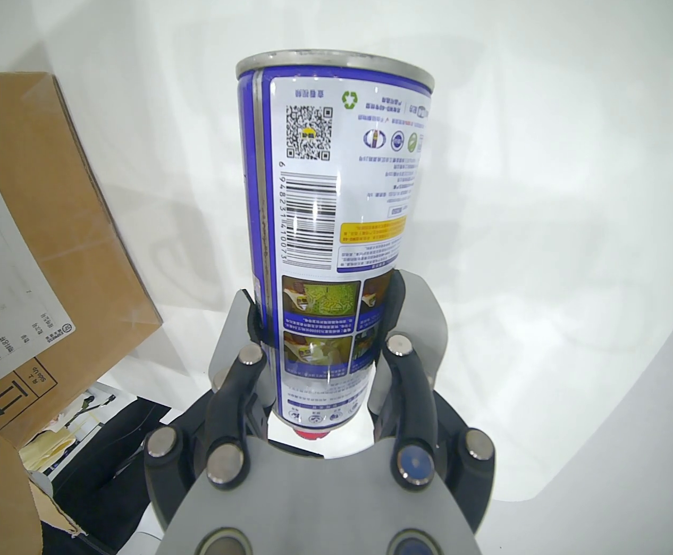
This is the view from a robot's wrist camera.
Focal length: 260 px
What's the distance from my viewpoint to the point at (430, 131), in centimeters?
About 12cm.

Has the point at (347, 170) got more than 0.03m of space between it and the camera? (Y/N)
Y

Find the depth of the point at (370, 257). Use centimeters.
Its depth is about 9cm.

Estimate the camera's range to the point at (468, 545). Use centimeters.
The point at (468, 545) sits about 5cm away.

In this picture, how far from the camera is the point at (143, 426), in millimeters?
917mm, roughly.

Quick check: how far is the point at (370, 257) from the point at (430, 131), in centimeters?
approx 8cm

